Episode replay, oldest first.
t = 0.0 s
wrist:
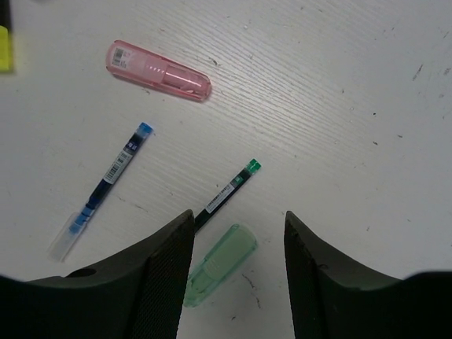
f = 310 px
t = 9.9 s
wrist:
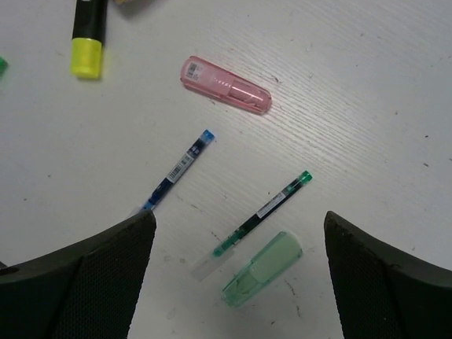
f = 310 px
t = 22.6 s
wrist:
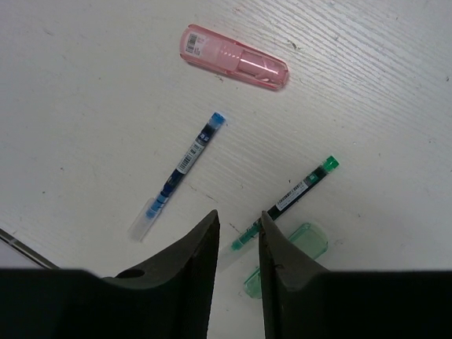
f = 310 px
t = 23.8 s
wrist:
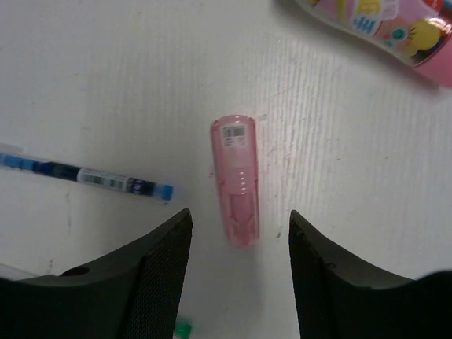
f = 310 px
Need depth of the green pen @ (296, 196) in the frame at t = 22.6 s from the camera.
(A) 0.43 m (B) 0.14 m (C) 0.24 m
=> (C) 0.24 m
